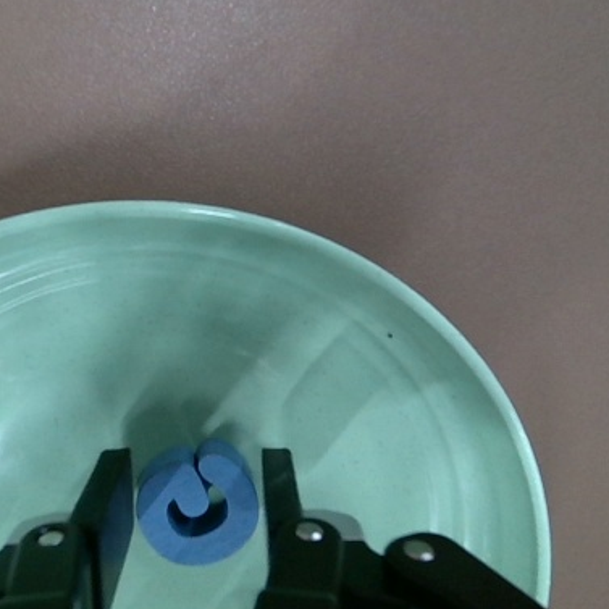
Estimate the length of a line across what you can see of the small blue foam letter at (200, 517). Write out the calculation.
Actual span ~ 3.2 cm
Endpoints: (181, 449), (214, 562)
Apparent span = sqrt((214 - 181)**2 + (562 - 449)**2) = 118 px
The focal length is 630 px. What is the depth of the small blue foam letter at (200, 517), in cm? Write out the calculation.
Distance from the camera = focal length * actual span / apparent span = 630 * 3.2 / 118 = 17.1 cm
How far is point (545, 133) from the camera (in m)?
0.16
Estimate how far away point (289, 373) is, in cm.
16.3
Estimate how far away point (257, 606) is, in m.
0.09
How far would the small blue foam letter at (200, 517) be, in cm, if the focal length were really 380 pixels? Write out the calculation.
Distance from the camera = focal length * actual span / apparent span = 380 * 3.2 / 118 = 10.3 cm
